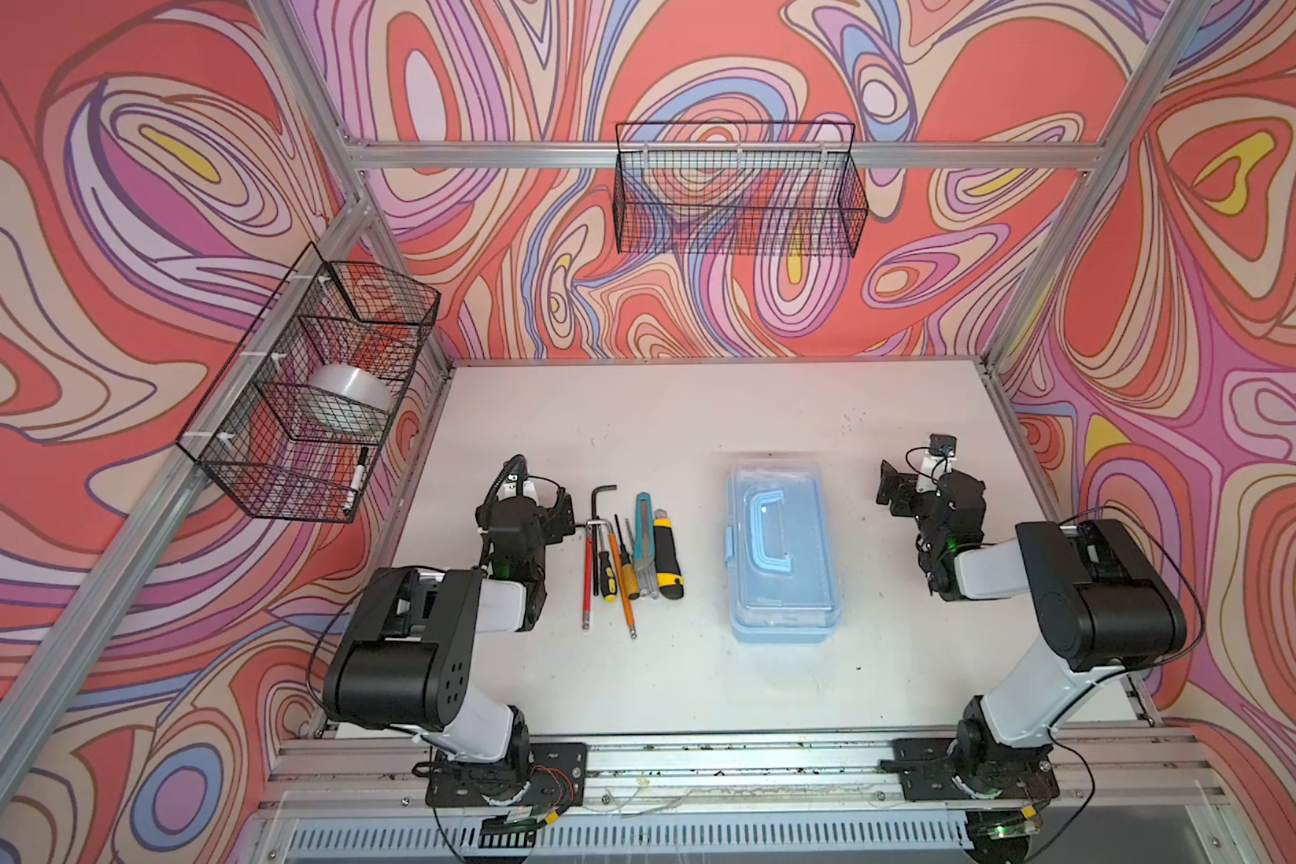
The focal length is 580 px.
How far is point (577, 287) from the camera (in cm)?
114.2
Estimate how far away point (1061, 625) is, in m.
0.506
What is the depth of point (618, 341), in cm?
124.2
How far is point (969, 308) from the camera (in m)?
1.199
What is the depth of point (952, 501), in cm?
75.9
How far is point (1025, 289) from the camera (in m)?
1.136
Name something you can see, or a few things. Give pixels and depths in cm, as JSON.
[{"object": "blue plastic tool box", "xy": [780, 563], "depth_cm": 81.1}, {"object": "red handled hex key", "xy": [588, 553], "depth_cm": 94.0}, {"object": "clear tool box lid", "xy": [780, 555], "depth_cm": 81.5}, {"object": "orange handled hex key", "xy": [610, 533], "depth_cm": 97.1}, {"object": "teal utility knife", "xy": [644, 515], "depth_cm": 98.4}, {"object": "yellow black utility knife", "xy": [668, 574], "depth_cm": 91.5}]
